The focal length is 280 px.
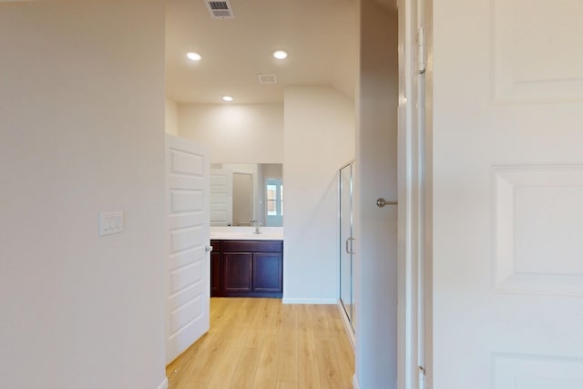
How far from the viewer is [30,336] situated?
1035mm

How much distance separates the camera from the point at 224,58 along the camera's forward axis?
2914mm

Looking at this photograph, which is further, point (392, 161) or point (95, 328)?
point (392, 161)

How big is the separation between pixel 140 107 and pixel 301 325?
2507mm

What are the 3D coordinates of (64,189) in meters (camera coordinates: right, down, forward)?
(-0.94, -0.02, 1.17)

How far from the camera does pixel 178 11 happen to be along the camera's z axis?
218cm

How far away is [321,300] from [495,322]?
3212 millimetres

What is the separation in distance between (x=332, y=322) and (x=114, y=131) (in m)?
2.71

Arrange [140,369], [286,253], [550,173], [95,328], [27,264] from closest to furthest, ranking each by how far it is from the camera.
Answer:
[550,173] → [27,264] → [95,328] → [140,369] → [286,253]

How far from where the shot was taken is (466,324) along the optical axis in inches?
23.9

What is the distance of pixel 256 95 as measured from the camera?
3887 millimetres

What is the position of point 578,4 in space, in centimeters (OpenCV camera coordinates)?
(59, -39, 58)

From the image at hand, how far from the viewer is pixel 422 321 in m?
0.68

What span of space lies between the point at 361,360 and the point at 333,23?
253 centimetres

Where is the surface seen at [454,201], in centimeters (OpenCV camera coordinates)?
(35, 2, 62)

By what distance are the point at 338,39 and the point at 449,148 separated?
2.36m

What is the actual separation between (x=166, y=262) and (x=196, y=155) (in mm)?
965

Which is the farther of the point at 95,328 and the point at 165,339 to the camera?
the point at 165,339

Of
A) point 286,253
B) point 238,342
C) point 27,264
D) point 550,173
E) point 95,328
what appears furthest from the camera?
point 286,253

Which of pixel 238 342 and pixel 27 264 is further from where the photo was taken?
pixel 238 342

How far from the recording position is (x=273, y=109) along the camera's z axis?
424cm

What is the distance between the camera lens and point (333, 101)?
3656 mm

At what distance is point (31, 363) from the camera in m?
1.04
